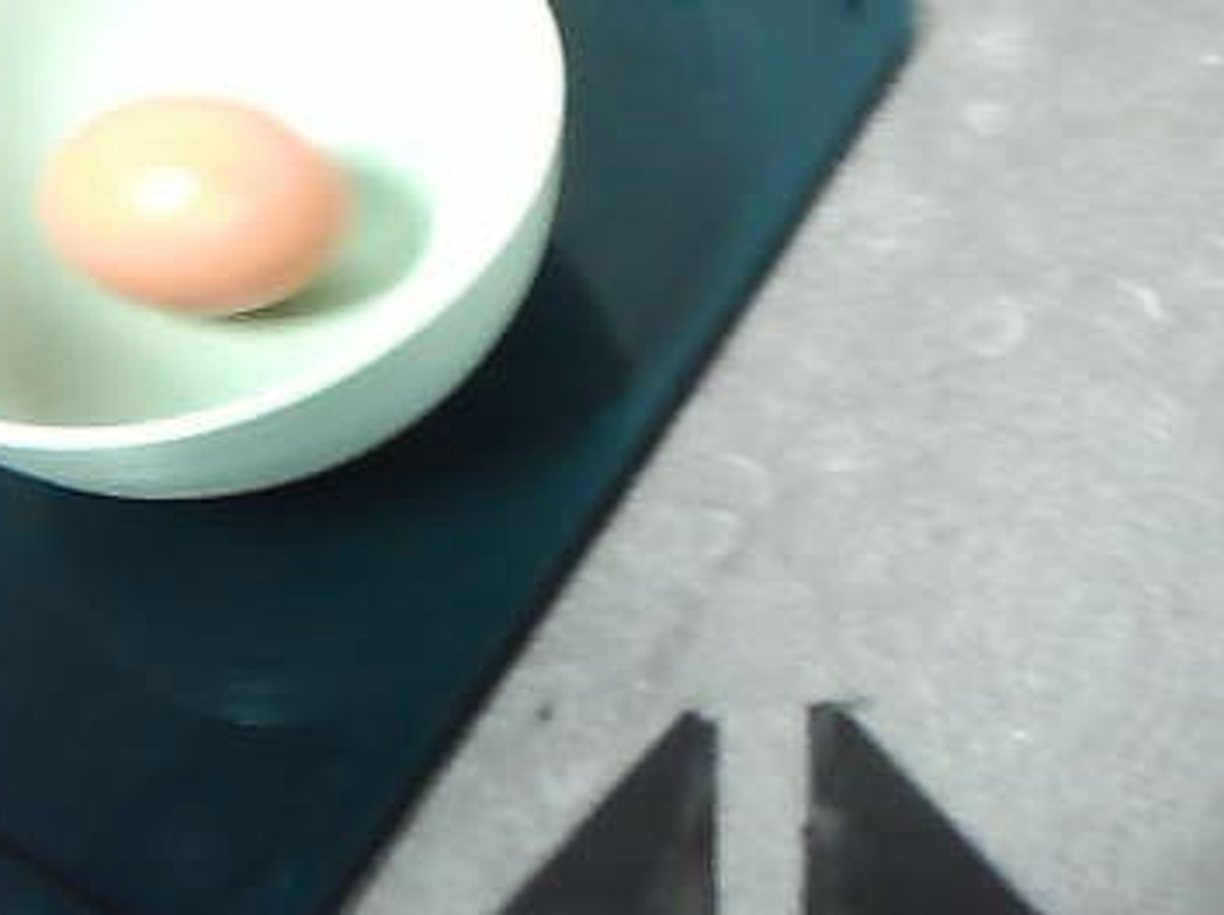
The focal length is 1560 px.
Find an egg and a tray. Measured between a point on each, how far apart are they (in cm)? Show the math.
Egg: pixel (185, 199), depth ≈ 27.8 cm
Tray: pixel (130, 733), depth ≈ 27.4 cm
Gap in the image plane ≈ 9.4 cm
Depth gap = 27.8 − 27.4 = 0.4 cm
Total distance = √(gap in the image plane² + depth gap²) = √(9.4² + 0.4²) = 9.4 cm
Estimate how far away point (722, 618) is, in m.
0.28
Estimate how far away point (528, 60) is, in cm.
28.3
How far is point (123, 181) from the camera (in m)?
0.28
